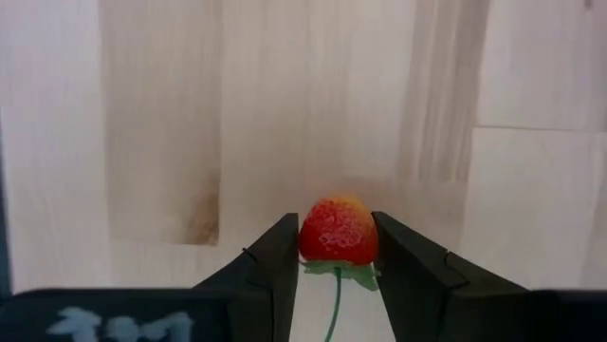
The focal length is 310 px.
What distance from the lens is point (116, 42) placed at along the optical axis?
0.368 feet

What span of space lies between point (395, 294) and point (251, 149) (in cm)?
6.9

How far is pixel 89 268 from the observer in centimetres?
12.6

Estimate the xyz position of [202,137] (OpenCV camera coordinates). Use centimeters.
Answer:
(-3.9, -1.3, 11.6)

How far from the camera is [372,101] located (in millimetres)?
110

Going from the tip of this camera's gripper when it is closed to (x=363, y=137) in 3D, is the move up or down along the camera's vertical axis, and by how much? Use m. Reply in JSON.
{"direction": "up", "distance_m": 0.031}

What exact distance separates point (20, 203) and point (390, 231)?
0.14 meters

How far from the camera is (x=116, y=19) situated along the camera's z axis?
0.11 metres

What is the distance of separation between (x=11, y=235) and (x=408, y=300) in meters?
0.16

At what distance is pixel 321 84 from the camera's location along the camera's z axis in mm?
111

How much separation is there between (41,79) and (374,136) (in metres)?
0.13

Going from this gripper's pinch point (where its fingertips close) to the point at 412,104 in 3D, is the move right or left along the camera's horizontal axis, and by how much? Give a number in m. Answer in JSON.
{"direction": "right", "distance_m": 0.028}

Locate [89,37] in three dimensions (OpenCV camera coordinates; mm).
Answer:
(-80, -50, 113)

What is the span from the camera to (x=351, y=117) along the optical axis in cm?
11.2

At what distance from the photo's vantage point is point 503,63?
4.18 inches

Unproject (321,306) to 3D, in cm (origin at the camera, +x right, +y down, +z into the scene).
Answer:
(0.7, 5.4, 12.3)

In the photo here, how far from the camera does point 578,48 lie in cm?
10.4

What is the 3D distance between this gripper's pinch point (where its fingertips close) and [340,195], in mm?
12

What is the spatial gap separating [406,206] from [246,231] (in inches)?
2.46

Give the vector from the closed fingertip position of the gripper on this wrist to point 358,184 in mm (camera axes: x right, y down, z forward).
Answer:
(10, -14, 6)

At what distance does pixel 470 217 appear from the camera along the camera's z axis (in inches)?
4.50

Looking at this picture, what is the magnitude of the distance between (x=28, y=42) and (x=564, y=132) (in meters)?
0.20
